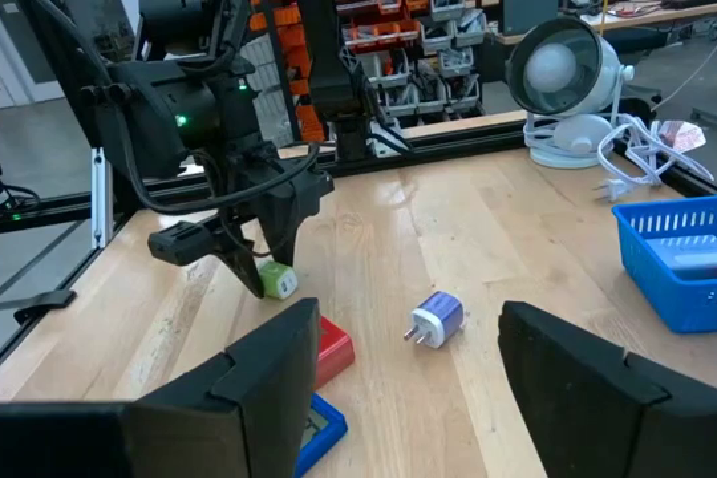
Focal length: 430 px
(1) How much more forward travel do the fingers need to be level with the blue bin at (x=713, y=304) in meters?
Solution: 0.162
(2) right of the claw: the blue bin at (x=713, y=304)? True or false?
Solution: true
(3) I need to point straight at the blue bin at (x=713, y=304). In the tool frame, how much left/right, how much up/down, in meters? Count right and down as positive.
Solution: 0.228, 0.089
